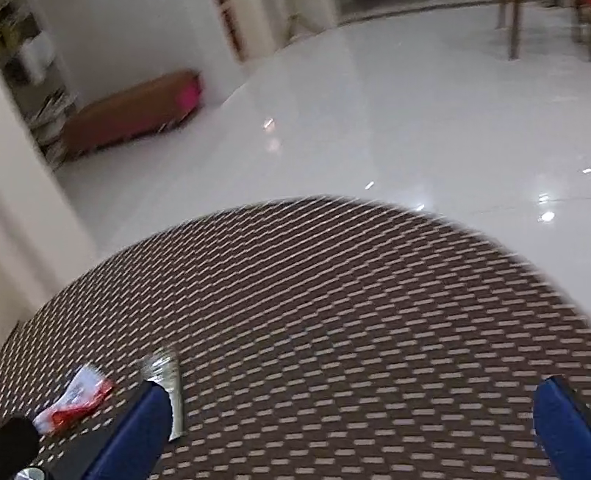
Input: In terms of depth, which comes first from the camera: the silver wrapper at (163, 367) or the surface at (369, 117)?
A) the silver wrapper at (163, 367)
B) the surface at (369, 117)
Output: A
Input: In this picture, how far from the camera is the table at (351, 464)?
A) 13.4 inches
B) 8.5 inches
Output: B
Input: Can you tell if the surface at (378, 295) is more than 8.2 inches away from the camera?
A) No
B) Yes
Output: B
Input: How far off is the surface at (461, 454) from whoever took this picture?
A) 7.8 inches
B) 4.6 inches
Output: A
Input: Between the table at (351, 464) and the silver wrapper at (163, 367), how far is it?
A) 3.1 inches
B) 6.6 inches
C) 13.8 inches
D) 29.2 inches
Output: B
